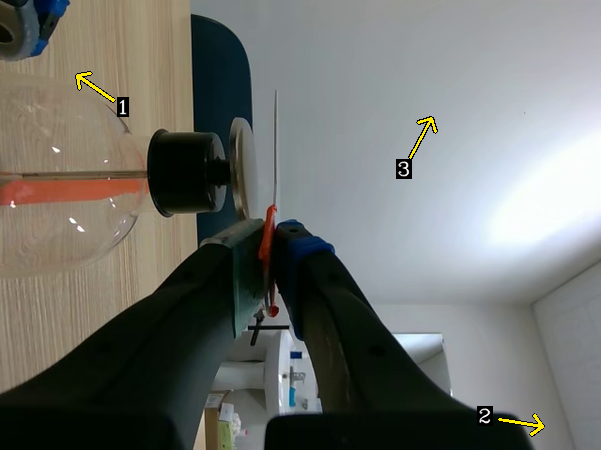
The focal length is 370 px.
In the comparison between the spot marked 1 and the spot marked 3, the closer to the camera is the spot marked 1.
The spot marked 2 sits 2.2 m from the camera.
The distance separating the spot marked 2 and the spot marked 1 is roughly 2.9 m.
